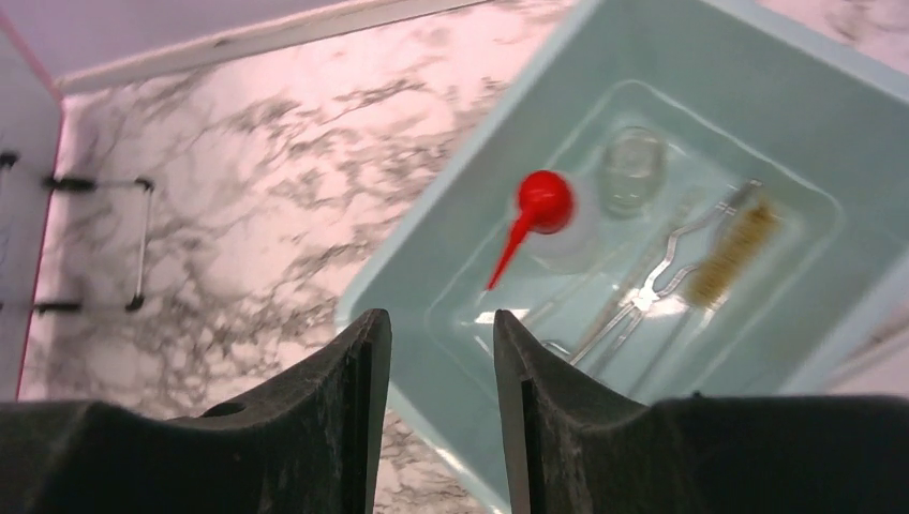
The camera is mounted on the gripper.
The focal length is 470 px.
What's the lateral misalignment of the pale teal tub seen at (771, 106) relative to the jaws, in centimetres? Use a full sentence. The left/right gap between the gripper fingers and the pale teal tub seen at (771, 106) measures 19.1 cm right.
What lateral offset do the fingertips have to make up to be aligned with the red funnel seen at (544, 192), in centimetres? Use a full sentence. Laterally, the red funnel seen at (544, 192) lies away from the gripper tips by 5.2 cm right.
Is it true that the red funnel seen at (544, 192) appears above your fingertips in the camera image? Yes.
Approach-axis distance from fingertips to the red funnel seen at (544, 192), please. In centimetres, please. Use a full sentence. The axial distance from the jaws to the red funnel seen at (544, 192) is 10.6 cm.
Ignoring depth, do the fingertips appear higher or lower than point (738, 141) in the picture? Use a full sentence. In the picture, the fingertips appear lower than point (738, 141).
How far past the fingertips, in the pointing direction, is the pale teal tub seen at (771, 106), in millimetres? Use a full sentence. Ignoring sideways offset, the pale teal tub seen at (771, 106) is ahead of the fingertips along the approach axis by 163 mm.
